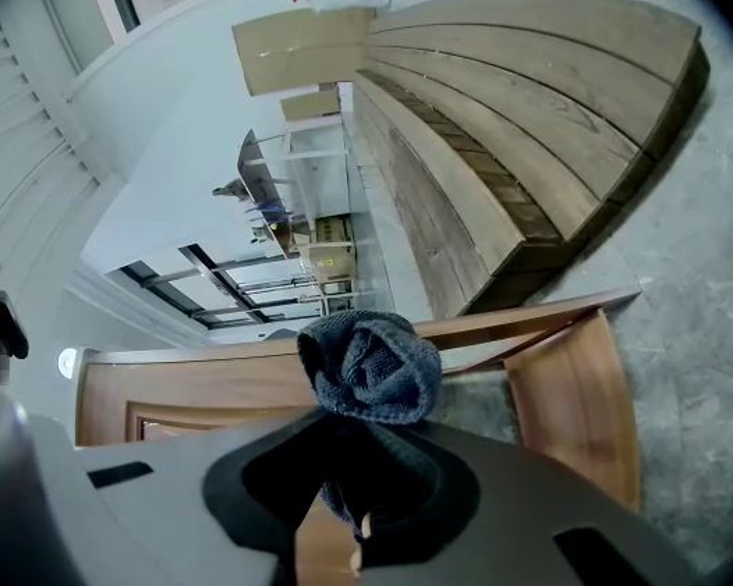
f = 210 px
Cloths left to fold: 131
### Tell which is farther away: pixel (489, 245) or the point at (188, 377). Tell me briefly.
Pixel (489, 245) is further away.

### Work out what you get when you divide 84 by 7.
12

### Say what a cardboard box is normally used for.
It is normally used for storing or shipping things.

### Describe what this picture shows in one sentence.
A sideways, wide-angle view of a room shows a gripper holding a bunched blue-grey cloth near wooden furniture, with large wooden steps or planks, cardboard boxes and a cluttered table behind.

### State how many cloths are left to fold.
There are 131 cloths left to fold.

